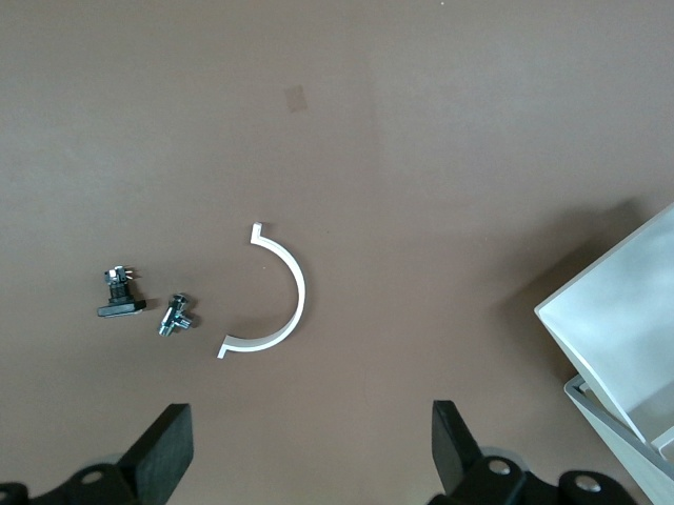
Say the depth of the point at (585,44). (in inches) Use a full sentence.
By my estimate, the point at (585,44) is 20.4 inches from the camera.
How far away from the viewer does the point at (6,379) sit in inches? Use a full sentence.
Seen from the camera, the point at (6,379) lies at a depth of 22.8 inches.
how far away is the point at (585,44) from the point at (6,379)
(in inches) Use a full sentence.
The point at (6,379) and the point at (585,44) are 35.9 inches apart.
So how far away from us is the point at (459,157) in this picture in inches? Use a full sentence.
Along the camera's viewing axis, the point at (459,157) is 21.3 inches out.
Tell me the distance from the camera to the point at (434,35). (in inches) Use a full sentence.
The distance from the camera to the point at (434,35) comes out to 20.1 inches.
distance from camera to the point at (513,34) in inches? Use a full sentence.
Looking through the camera, the point at (513,34) is about 20.2 inches away.
